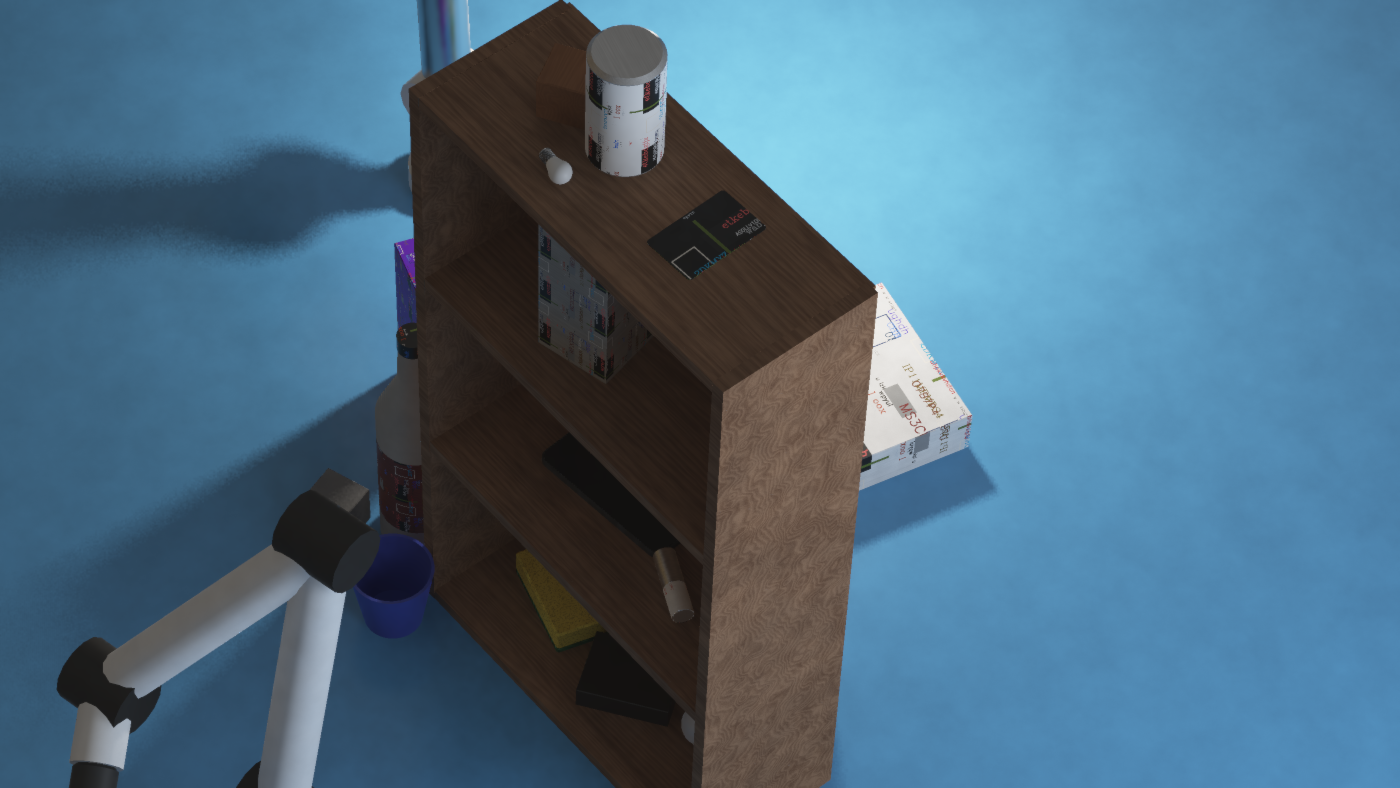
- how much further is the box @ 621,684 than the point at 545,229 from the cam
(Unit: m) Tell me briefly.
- by 0.55 m
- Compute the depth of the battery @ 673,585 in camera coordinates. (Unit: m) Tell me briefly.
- Estimated at 3.97 m.
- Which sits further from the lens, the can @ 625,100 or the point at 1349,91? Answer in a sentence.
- It's the point at 1349,91.
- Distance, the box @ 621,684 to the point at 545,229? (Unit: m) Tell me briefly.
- Close to 0.69 m.
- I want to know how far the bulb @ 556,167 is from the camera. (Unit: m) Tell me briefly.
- About 3.64 m from the camera.
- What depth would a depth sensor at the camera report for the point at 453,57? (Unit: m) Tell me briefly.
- Close to 4.42 m.
